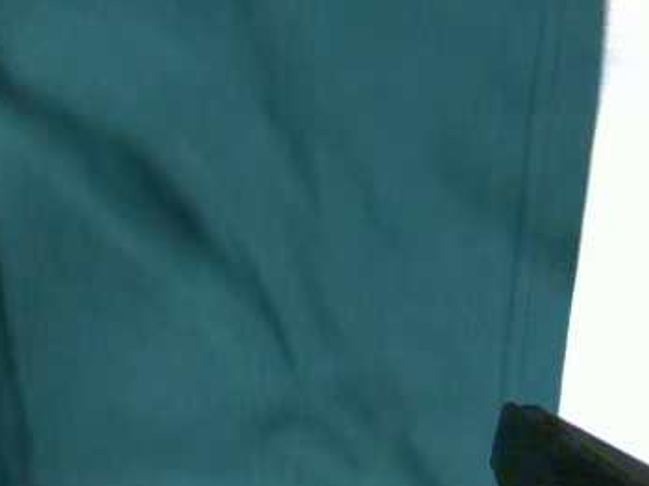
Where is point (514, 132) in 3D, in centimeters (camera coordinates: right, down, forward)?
(6.0, -3.6, 20.3)

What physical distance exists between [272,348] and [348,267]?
4.5 cm

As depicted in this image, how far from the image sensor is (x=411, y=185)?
0.691 ft

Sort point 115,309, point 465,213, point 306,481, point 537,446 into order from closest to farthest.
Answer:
1. point 537,446
2. point 465,213
3. point 115,309
4. point 306,481

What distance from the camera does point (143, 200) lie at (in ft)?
0.714

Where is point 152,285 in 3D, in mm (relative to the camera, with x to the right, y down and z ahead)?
(-68, 17, 230)

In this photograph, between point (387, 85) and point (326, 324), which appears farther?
point (326, 324)

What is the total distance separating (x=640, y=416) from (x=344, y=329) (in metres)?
0.106

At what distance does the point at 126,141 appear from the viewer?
0.210m

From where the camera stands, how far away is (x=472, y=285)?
22.1cm

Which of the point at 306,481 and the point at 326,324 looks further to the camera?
the point at 306,481

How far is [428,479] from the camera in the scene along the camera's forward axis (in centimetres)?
25.0

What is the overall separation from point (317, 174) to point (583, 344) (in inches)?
4.29

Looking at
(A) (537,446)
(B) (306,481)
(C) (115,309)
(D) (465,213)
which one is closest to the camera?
(A) (537,446)

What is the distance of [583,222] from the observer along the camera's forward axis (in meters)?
0.212

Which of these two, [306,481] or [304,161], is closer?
[304,161]

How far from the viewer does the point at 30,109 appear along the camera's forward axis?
0.682ft

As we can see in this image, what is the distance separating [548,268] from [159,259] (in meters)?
0.137

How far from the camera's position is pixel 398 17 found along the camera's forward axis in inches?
7.56

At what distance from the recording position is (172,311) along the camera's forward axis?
9.16 inches

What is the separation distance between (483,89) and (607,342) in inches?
3.87

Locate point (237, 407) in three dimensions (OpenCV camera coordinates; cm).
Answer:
(-3.6, 6.7, 24.5)

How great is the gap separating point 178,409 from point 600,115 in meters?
0.188
